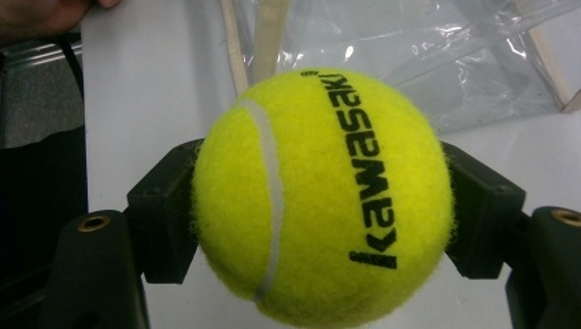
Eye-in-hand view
From the viewpoint of this photo, the spot at (430, 285) is 198 mm away.
Measured in 3D, the distance from the spot at (430, 285) to the spot at (97, 236) is 202 mm.
The distance from the camera to the spot at (85, 178) is 353 mm.
From the viewpoint of this photo, the spot at (518, 287) is 68 mm away.
